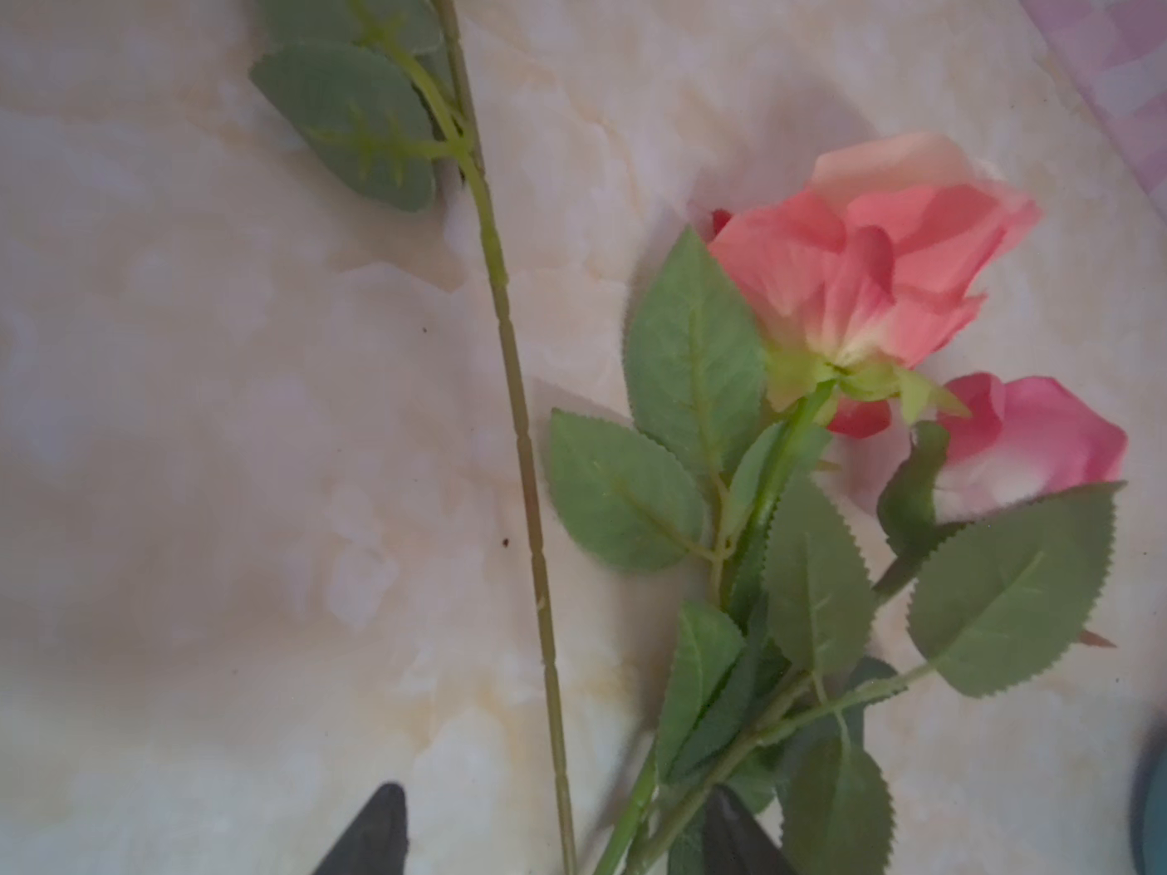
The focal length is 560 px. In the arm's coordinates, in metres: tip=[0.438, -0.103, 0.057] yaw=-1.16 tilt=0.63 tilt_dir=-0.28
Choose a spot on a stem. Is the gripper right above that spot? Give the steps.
Stem: pixel (479, 181)
Going straight down, the gripper lands at: (459, 716)
Gap right in the picture ≈ 0.003 m
Gap up in the picture ≈ 0.121 m
Picture right, in the arm's axes = (cos(yaw), sin(yaw)) = (cos(-1.16), sin(-1.16)) = (0.399, -0.917)
Picture up, in the arm's axes = (-sin(yaw), cos(yaw)) = (0.917, 0.399)
Move = gap right * picture right + gap up * picture up = 0.003 * (0.399, -0.917) + 0.121 * (0.917, 0.399) = (0.112, 0.046) m
Goal = tip + move = (0.438, -0.103) + (0.112, 0.046) = (0.550, -0.057) m
Distance to move = sqrt(0.112^2 + 0.046^2) = 0.121 m
Lined up (within 0.02 m)? 0.121 >= 0.02, so no
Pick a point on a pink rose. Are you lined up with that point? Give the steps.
Pink rose: pixel (855, 264)
Going straight down, the gripper lands at: (459, 716)
Gap right in the picture ≈ 0.091 m
Gap up in the picture ≈ 0.106 m
Picture right, in the arm's axes = (cos(yaw), sin(yaw)) = (cos(-1.16), sin(-1.16)) = (0.399, -0.917)
Picture up, in the arm's axes = (-sin(yaw), cos(yaw)) = (0.917, 0.399)
Move = gap right * picture right + gap up * picture up = 0.091 * (0.399, -0.917) + 0.106 * (0.917, 0.399) = (0.134, -0.041) m
Goal = tip + move = (0.438, -0.103) + (0.134, -0.041) = (0.572, -0.144) m
Distance to move = sqrt(0.134^2 + (-0.041)^2) = 0.140 m
Lined up (within 0.02 m)? 0.140 >= 0.02, so no
